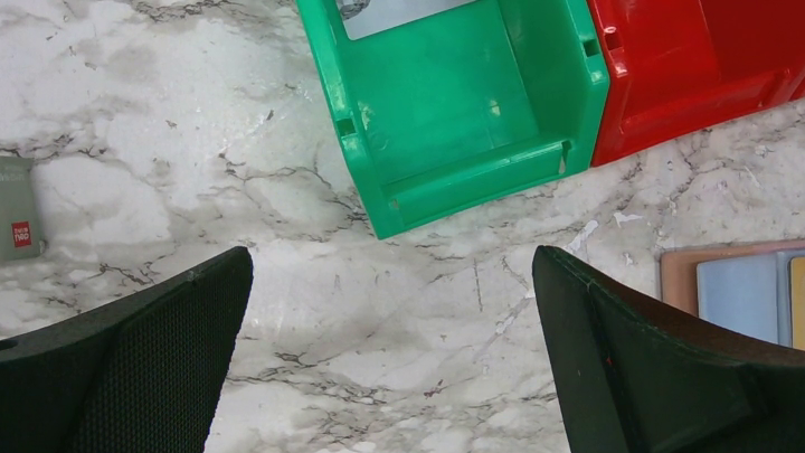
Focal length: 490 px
the red bin at x=719, y=8 left/right of gripper - Right.
gripper advance to level with the red bin at x=719, y=8 - 18.1 centimeters.
